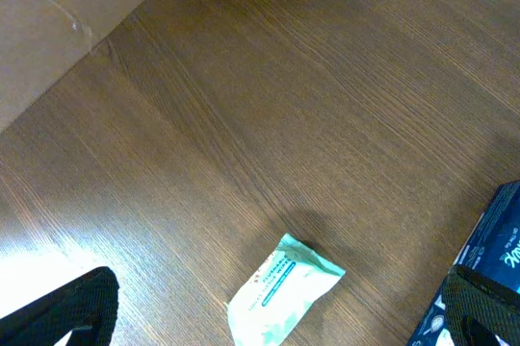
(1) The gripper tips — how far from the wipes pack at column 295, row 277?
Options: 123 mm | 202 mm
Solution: 202 mm
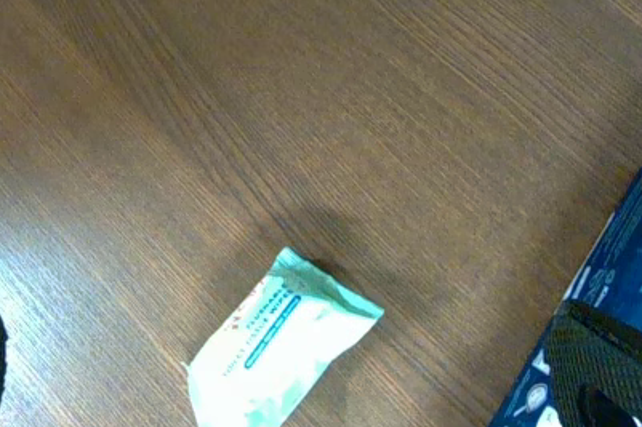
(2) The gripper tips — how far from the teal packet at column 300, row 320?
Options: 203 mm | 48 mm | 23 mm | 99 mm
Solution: 203 mm
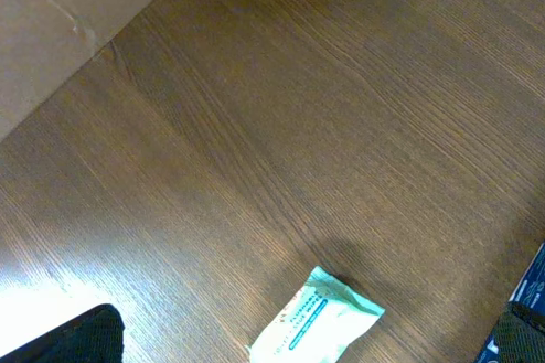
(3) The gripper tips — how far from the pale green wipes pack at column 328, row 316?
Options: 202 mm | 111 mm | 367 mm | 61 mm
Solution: 202 mm
